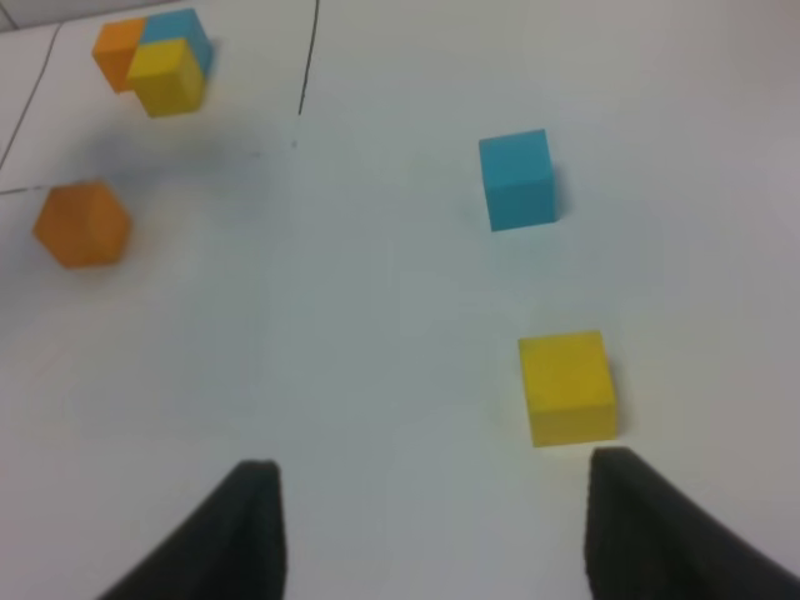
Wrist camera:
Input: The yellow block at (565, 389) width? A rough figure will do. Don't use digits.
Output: Forty-one millimetres
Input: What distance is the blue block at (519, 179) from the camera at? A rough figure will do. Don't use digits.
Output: Four hundred thirty-one millimetres
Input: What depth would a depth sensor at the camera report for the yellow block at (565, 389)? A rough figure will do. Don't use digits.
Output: Three hundred fifty-four millimetres
